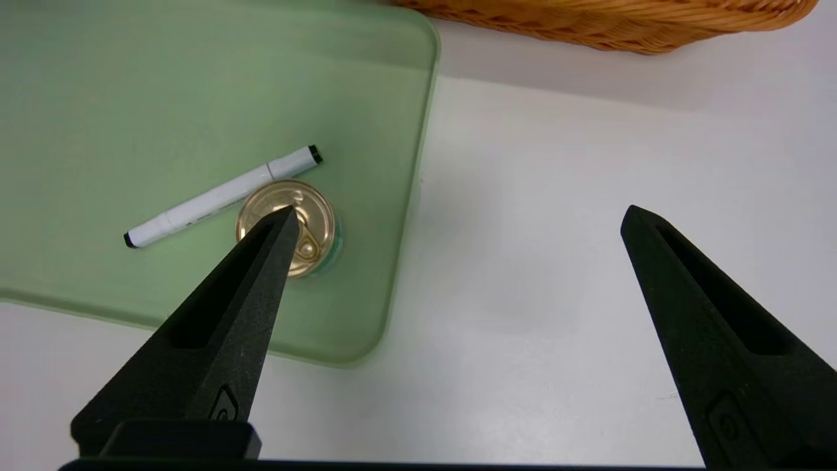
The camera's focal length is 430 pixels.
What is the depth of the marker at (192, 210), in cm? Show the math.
Real size ≈ 15.4 cm
Opposite edges: (125, 243), (318, 151)
Size in the image = √((318 − 125)² + (243 − 151)²) = 214 px
Distance from the camera = focal length × real size / size in the image = 430 × 15.4 / 214 = 30.9 cm
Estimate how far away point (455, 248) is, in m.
0.305
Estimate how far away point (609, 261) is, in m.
0.298
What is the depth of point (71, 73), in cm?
33.9
